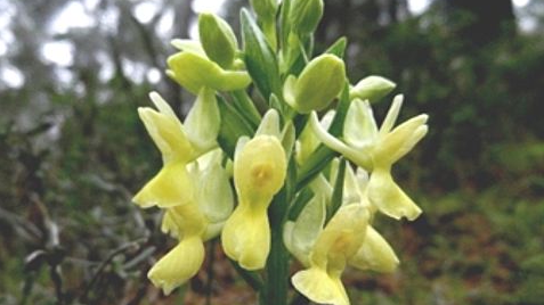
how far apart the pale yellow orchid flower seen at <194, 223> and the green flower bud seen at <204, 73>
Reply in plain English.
The segment joining the pale yellow orchid flower seen at <194, 223> and the green flower bud seen at <204, 73> has a length of 2 centimetres.

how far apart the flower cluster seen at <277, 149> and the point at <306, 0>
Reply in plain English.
The segment joining the flower cluster seen at <277, 149> and the point at <306, 0> has a length of 3 centimetres.

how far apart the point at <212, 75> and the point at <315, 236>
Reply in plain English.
The segment joining the point at <212, 75> and the point at <315, 236> has a length of 3 centimetres.

